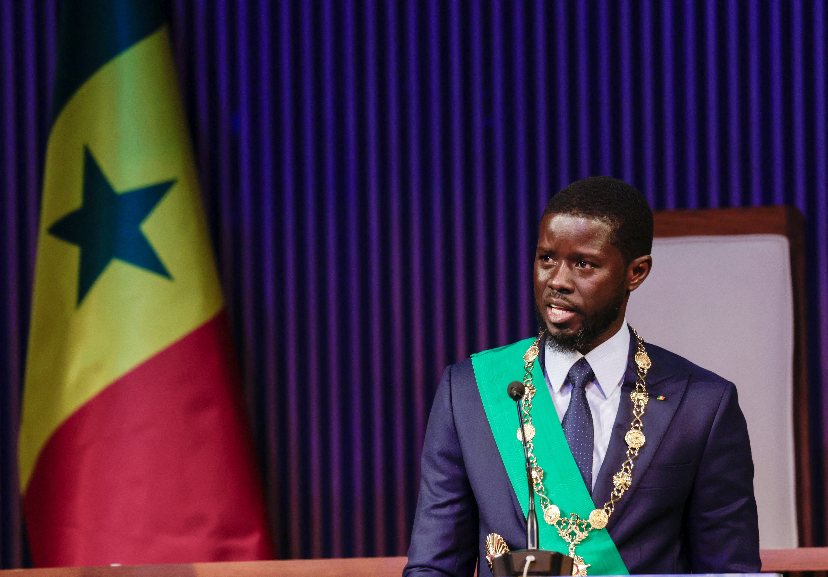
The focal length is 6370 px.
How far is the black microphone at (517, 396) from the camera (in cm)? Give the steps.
Opposite edges: (515, 380), (531, 549)
Actual size parallel to the image plane ≈ 25.5 cm
Size in the image = √((531 − 515)² + (549 − 380)²) = 170 px
Depth = focal length × actual size / size in the image = 6370 × 25.5 / 170 = 955.5 cm
